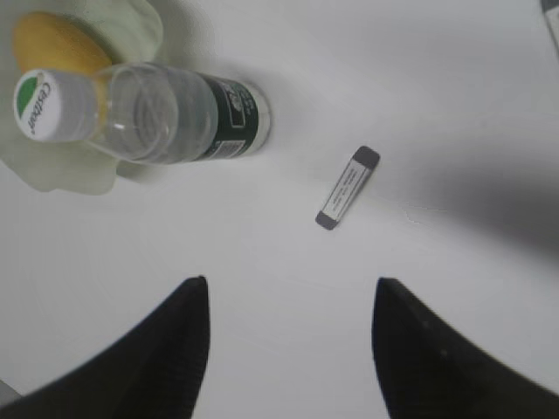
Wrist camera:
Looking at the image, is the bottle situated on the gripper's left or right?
Left
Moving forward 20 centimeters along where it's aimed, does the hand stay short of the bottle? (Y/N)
N
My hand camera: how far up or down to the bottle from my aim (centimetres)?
3.5 centimeters up
